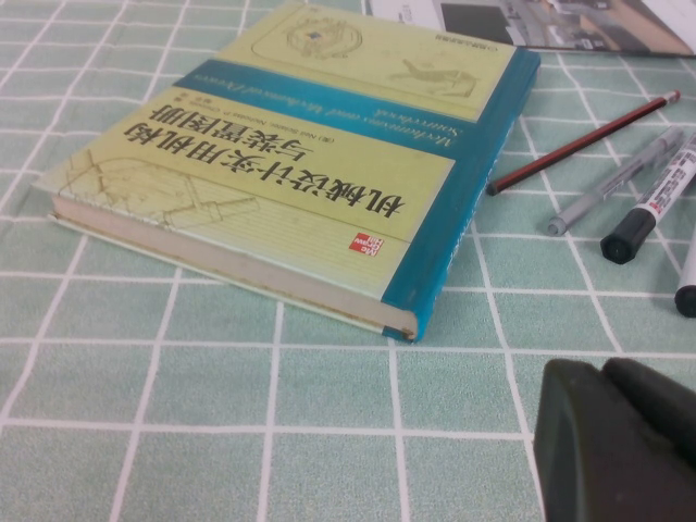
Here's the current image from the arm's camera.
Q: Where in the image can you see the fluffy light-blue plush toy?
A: not in this picture
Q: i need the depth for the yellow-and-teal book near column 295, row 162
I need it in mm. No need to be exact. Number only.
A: 336
